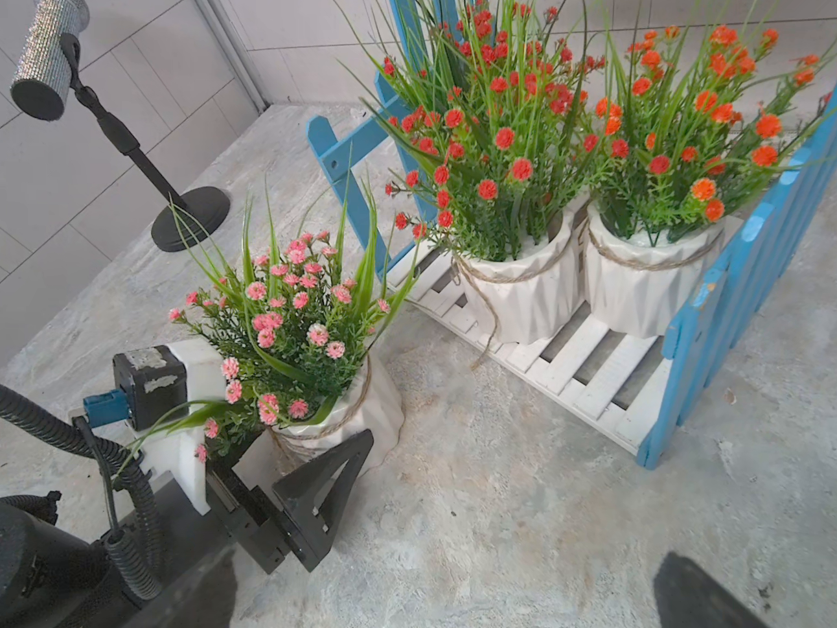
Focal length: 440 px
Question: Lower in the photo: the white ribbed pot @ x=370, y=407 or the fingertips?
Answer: The fingertips are lower in the photo.

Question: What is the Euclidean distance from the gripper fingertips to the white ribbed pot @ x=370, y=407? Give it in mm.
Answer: Around 229 mm to the white ribbed pot @ x=370, y=407.

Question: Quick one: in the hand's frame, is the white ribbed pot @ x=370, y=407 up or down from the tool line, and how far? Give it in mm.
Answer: For the arm to point straight at the white ribbed pot @ x=370, y=407, its up/down shift in the gripper frame is 106 mm down.

